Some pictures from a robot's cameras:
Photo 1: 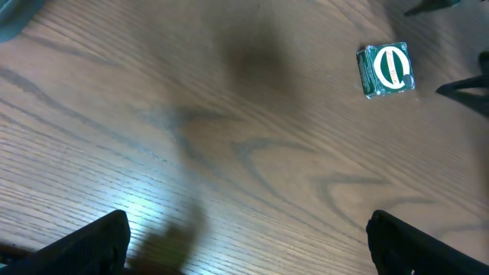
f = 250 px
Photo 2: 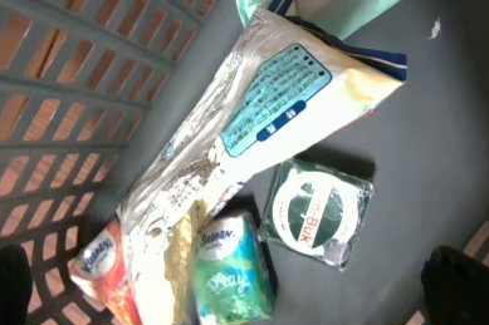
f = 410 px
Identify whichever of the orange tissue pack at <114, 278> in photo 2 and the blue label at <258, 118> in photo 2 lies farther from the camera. the orange tissue pack
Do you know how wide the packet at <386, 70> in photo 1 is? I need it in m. 0.066 m
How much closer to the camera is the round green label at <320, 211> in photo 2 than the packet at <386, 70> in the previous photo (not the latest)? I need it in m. 0.041 m
